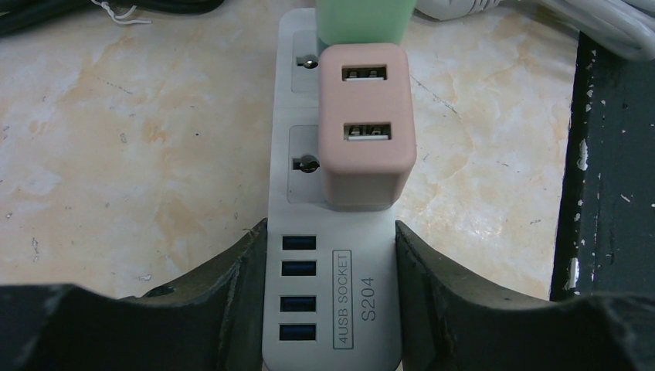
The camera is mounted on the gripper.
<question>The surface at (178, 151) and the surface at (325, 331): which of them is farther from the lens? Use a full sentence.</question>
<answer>Between the surface at (178, 151) and the surface at (325, 331), the object deeper in the scene is the surface at (178, 151).</answer>
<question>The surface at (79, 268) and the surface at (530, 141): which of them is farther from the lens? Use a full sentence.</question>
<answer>Between the surface at (79, 268) and the surface at (530, 141), the object deeper in the scene is the surface at (530, 141).</answer>
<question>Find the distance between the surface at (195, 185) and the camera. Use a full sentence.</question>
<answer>From where the picture was taken, the surface at (195, 185) is about 16.1 cm away.</answer>
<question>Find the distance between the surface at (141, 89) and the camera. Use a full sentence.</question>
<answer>The depth at the surface at (141, 89) is 17.6 cm.</answer>
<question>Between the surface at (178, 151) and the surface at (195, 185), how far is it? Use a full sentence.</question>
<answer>The vector from the surface at (195, 185) to the surface at (178, 151) has a length of 2.1 cm.</answer>
